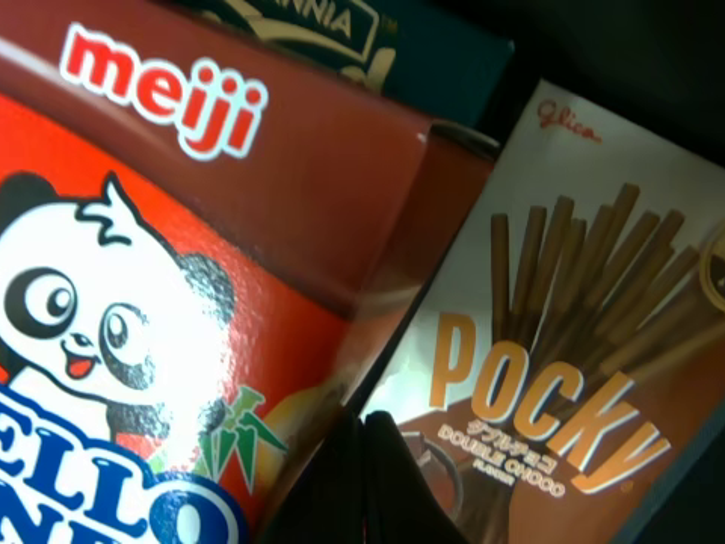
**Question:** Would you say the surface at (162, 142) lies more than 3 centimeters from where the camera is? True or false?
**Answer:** true

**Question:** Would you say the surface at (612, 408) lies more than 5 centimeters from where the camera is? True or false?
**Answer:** true

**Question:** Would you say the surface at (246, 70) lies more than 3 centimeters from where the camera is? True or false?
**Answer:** true

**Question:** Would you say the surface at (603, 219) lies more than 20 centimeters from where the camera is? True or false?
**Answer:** false

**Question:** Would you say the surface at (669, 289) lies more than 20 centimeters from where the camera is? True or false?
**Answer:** false

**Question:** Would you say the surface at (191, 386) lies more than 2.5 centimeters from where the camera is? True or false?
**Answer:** true

